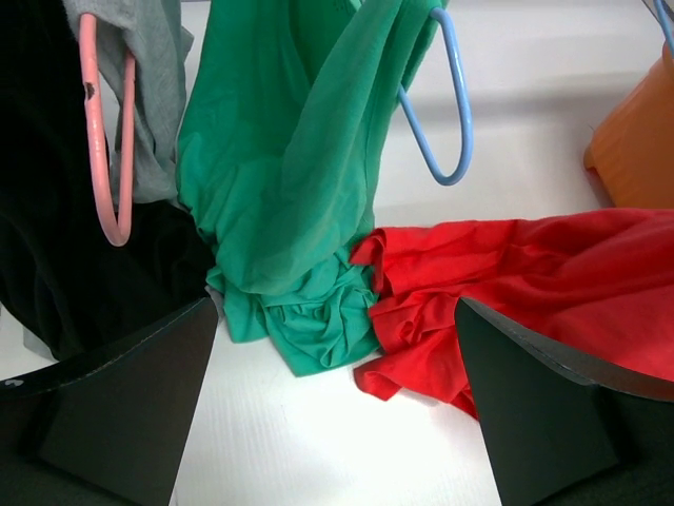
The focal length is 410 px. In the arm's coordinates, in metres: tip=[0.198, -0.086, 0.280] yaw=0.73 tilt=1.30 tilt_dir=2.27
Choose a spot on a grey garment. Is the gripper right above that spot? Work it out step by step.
Grey garment: at (162, 65)
Spot straight below the gripper: (310, 389)
Gap right in the image ≈ -0.095 m
Gap up in the image ≈ 0.150 m
Image right, in the arm's axes = (cos(yaw), sin(yaw)) = (cos(0.73), sin(0.73)) = (0.745, 0.667)
Image up, in the arm's axes = (-sin(yaw), cos(yaw)) = (-0.667, 0.745)
Move = gap right × image right + gap up × image up = -0.095 × (0.745, 0.667) + 0.150 × (-0.667, 0.745) = (-0.171, 0.048) m
Goal = tip + move = (0.198, -0.086) + (-0.171, 0.048) = (0.027, -0.038) m
Distance to move = √((-0.171)² + 0.048²) = 0.178 m
Lined up (within 0.02 m)? 0.178 ≥ 0.02, so no
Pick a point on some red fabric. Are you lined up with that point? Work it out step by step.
Red fabric: at (541, 264)
Spot straight below the gripper: (310, 389)
Gap right in the image ≈ 0.226 m
Gap up in the image ≈ 0.115 m
Image right, in the arm's axes = (cos(yaw), sin(yaw)) = (cos(0.73), sin(0.73)) = (0.745, 0.667)
Image up, in the arm's axes = (-sin(yaw), cos(yaw)) = (-0.667, 0.745)
Move = gap right × image right + gap up × image up = 0.226 × (0.745, 0.667) + 0.115 × (-0.667, 0.745) = (0.092, 0.236) m
Goal = tip + move = (0.198, -0.086) + (0.092, 0.236) = (0.290, 0.150) m
Distance to move = √(0.092² + 0.236²) = 0.253 m
Lined up (within 0.02 m)? 0.253 ≥ 0.02, so no
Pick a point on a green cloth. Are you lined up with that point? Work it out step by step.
Green cloth: at (293, 100)
Spot straight below the gripper: (310, 389)
Gap right in the image ≈ -0.025 m
Gap up in the image ≈ 0.214 m
Image right, in the arm's axes = (cos(yaw), sin(yaw)) = (cos(0.73), sin(0.73)) = (0.745, 0.667)
Image up, in the arm's axes = (-sin(yaw), cos(yaw)) = (-0.667, 0.745)
Move = gap right × image right + gap up × image up = -0.025 × (0.745, 0.667) + 0.214 × (-0.667, 0.745) = (-0.161, 0.143) m
Goal = tip + move = (0.198, -0.086) + (-0.161, 0.143) = (0.037, 0.057) m
Distance to move = √((-0.161)² + 0.143²) = 0.215 m
Lined up (within 0.02 m)? 0.215 ≥ 0.02, so no
